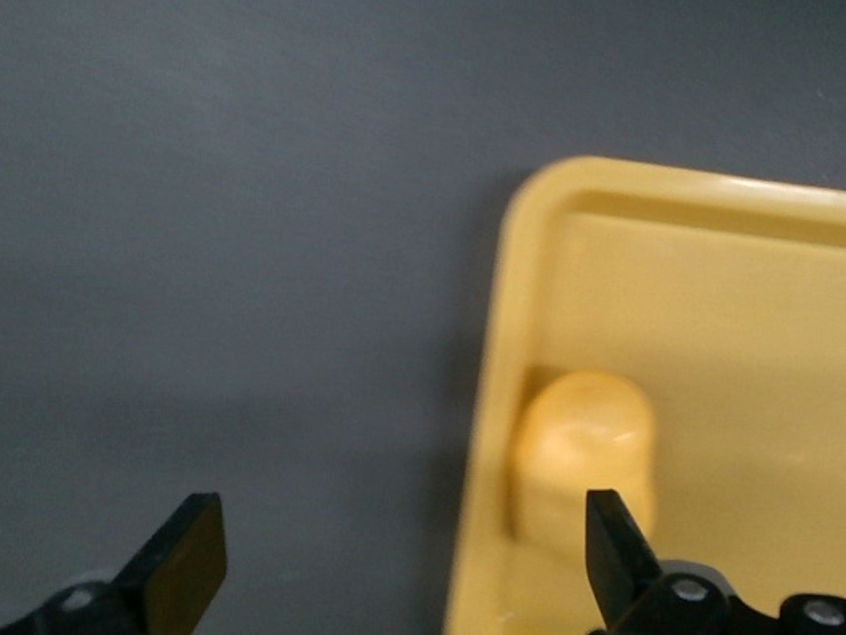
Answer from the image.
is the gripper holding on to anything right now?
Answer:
no, it looks open and empty
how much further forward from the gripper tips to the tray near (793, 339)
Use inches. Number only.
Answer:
5.7
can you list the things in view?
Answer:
yellow tray, rounded yellow-orange object, black gripper fingers, dark grey surface
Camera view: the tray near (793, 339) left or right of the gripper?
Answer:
right
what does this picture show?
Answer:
a robot gripper's two black fingers are over a dark grey surface and a yellow tray with a rounded, shiny yellow-orange object in it.
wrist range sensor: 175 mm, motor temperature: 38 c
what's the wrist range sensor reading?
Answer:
the wrist range sensor reads 175 mm.
